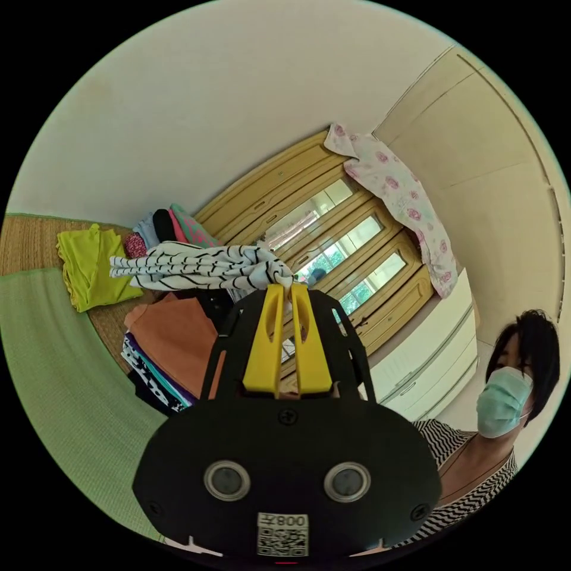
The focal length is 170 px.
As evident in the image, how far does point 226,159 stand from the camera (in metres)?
1.050

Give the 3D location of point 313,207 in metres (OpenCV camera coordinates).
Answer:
(0.249, -0.824, 1.530)

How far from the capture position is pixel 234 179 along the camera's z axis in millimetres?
1369

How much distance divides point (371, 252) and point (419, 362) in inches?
66.00

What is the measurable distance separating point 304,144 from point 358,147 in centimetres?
61.5

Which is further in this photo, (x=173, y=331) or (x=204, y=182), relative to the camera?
(x=204, y=182)

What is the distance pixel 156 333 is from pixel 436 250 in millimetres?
2478

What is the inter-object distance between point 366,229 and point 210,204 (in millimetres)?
1583

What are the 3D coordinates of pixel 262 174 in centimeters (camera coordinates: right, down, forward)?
(-24.6, -113.6, 140.4)

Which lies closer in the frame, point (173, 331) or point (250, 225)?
point (173, 331)

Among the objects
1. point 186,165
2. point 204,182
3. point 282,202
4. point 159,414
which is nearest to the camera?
point 159,414

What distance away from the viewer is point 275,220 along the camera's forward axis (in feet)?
4.860

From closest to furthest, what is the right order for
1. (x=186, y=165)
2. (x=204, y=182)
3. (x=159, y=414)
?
(x=159, y=414) < (x=186, y=165) < (x=204, y=182)

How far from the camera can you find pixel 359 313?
170.2 centimetres

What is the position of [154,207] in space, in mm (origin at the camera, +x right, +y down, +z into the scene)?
(-954, -597, 890)

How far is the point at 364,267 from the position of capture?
1617mm

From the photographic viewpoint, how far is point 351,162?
1407 mm

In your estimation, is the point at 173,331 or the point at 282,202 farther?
the point at 282,202

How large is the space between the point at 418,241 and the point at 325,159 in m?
1.308

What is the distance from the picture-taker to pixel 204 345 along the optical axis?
60.8cm

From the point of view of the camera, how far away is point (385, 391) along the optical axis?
187.7cm

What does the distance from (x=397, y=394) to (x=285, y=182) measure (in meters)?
3.079

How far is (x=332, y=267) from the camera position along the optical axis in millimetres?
1630
